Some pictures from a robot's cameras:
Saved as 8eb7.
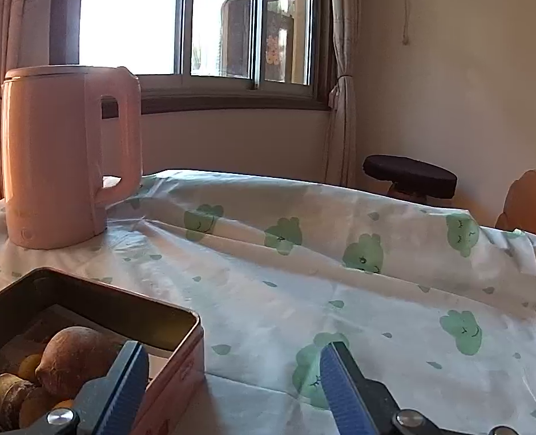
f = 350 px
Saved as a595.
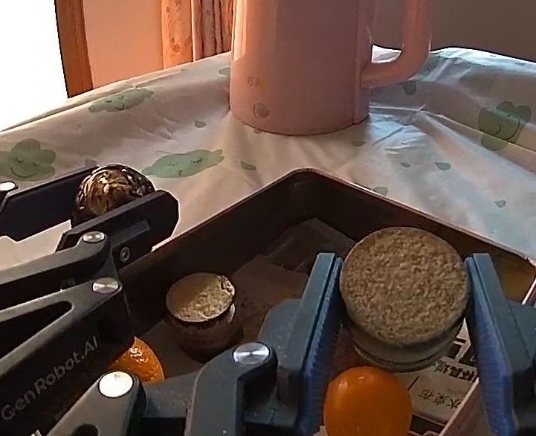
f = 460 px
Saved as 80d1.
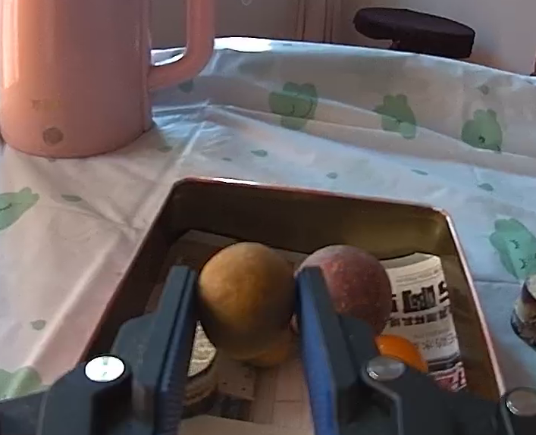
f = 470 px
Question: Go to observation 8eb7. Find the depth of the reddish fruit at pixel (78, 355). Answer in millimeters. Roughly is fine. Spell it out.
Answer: One hundred fifty-four millimetres

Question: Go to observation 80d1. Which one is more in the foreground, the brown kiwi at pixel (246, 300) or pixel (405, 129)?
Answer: The brown kiwi at pixel (246, 300)

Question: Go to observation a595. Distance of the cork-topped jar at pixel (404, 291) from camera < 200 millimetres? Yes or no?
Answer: Yes

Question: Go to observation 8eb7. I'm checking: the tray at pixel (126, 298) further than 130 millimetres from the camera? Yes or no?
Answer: Yes

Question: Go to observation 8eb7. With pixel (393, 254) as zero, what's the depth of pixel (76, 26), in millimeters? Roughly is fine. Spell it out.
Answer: Five hundred sixty-four millimetres

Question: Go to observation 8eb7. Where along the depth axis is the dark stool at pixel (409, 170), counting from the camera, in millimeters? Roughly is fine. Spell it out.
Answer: One thousand nine hundred thirty-one millimetres

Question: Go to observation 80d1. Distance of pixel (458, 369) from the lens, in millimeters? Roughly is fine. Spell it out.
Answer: One hundred eighty-nine millimetres

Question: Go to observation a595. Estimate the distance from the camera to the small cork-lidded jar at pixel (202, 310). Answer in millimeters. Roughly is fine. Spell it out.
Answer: Two hundred one millimetres

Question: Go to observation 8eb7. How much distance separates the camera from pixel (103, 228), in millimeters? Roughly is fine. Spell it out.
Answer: Four hundred eight millimetres

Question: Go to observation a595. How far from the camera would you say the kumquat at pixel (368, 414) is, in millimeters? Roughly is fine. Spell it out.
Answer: One hundred fifty-two millimetres

